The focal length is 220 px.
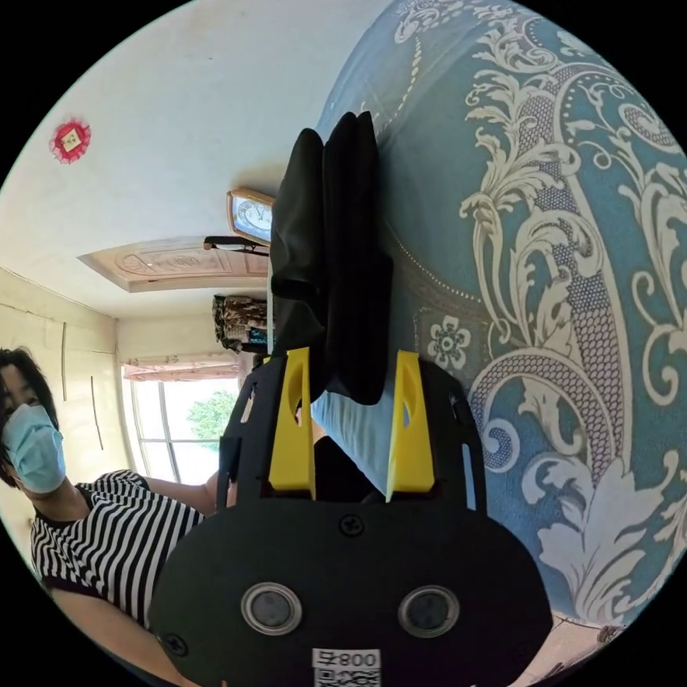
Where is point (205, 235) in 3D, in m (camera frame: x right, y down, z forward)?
(-0.867, -0.688, 1.128)

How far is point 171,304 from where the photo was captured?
2.242 m

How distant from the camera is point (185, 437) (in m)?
2.683

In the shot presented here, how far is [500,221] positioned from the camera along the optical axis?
0.092 metres

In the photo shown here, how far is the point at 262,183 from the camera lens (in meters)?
0.798

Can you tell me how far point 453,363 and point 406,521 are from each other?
0.361 feet

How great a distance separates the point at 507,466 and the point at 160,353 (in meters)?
3.624

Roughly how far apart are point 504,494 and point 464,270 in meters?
0.135

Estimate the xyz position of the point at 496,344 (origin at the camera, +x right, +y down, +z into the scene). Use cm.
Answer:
(8.3, -0.1, 10.1)

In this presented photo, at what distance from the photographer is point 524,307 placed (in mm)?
84

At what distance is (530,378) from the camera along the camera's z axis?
80mm

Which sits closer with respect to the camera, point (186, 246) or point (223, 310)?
point (186, 246)

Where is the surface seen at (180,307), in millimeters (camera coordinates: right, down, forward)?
(-2153, -505, 2419)

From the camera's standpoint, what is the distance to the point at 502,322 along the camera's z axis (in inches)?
3.83

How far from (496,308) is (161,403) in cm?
393.1

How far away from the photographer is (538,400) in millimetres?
74

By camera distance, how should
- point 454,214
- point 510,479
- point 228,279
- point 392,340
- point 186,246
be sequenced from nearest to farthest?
point 510,479 → point 454,214 → point 392,340 → point 186,246 → point 228,279

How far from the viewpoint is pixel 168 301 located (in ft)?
7.077

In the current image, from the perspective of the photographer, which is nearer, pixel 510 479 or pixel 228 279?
pixel 510 479

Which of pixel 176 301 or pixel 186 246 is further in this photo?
pixel 176 301

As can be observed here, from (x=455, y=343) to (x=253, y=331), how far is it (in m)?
2.476

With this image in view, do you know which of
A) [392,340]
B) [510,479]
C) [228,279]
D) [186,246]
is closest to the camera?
[510,479]

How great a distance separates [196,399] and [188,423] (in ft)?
1.379
